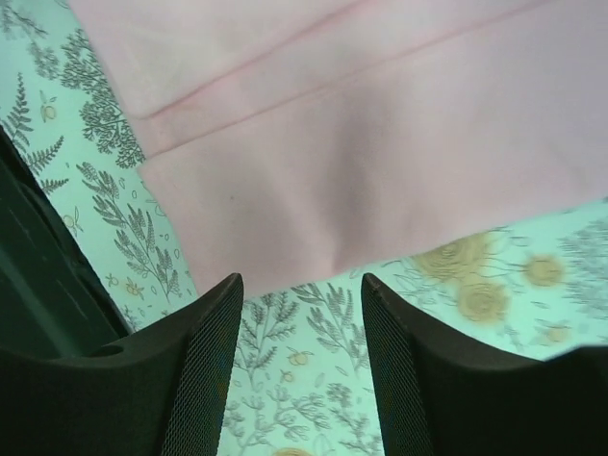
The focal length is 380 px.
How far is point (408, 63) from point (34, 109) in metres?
0.231

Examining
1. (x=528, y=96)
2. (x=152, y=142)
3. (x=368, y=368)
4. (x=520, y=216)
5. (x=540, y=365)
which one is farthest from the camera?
(x=368, y=368)

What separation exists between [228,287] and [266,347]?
16.1cm

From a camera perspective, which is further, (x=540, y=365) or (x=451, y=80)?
(x=451, y=80)

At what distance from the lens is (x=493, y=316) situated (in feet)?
0.770

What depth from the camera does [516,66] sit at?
0.189 metres

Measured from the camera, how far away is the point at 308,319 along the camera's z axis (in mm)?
257

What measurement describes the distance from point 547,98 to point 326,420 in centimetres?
25.5

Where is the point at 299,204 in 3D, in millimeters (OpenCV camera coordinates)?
(-3, -14, 232)

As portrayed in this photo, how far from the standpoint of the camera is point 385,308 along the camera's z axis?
104mm

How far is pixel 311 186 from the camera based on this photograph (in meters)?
0.227

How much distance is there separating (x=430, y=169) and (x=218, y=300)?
15.0 centimetres

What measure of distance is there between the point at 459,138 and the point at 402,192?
0.137 feet

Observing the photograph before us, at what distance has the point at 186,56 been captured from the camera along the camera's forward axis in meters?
0.214

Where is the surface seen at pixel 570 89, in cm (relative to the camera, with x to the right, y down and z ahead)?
(13.4, -6.9, 18.8)

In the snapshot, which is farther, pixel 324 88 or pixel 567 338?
pixel 567 338

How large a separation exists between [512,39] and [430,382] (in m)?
0.188

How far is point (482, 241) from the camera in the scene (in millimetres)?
221

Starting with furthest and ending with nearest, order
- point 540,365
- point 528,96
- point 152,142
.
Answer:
point 152,142
point 528,96
point 540,365

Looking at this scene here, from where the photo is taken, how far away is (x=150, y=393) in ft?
0.202

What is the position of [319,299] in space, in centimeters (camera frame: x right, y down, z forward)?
(1.1, 4.8, 25.1)

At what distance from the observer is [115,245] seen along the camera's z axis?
0.263 m
